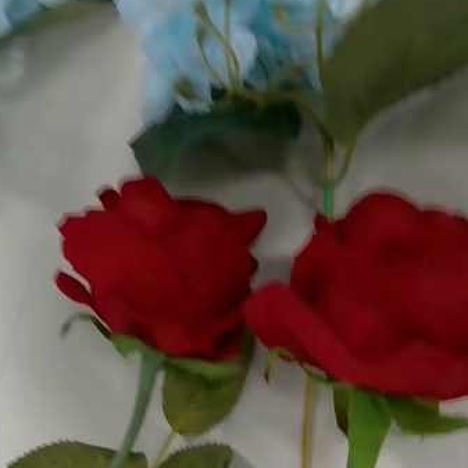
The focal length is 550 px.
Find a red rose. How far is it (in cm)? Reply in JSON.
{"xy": [388, 293], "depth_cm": 15.7}
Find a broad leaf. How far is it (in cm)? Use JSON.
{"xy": [435, 25], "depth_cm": 16.7}
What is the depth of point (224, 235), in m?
0.204
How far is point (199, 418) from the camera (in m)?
0.250
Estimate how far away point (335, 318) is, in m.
0.162
